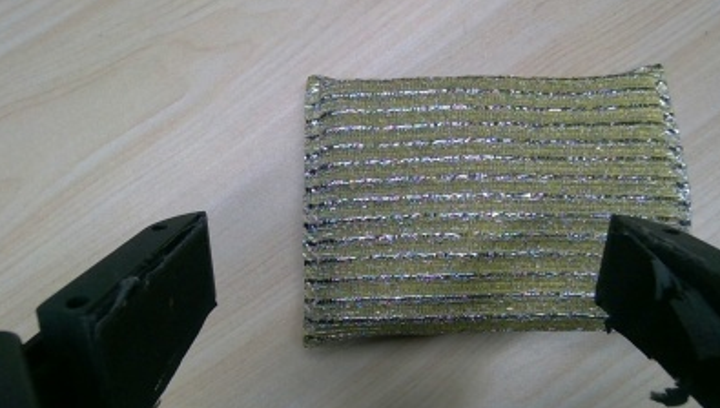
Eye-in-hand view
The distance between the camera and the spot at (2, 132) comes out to 16.3 cm.
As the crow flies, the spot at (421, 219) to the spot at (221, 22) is 11.7 cm.
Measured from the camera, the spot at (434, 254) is 13.4 cm away.
